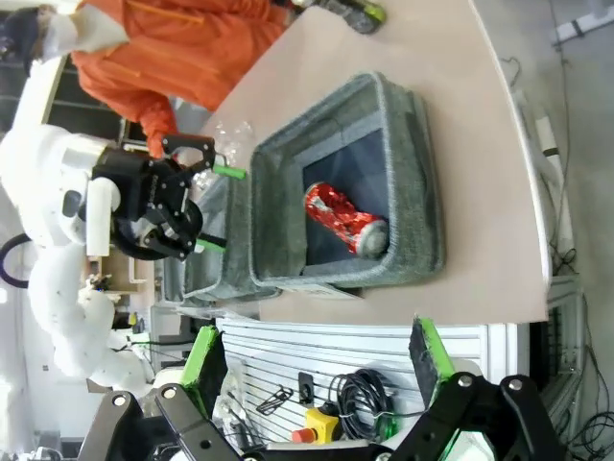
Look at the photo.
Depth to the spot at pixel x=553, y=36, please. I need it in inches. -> It's about 34.8 in away.
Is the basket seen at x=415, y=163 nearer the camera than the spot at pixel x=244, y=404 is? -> yes
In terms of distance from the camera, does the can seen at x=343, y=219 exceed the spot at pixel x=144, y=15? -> no
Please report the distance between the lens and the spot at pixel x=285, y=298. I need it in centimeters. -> Somewhere near 60.7 cm.
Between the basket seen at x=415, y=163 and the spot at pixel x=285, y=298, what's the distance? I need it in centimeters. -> My estimate is 35.1 cm.
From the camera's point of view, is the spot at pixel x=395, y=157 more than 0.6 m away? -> no
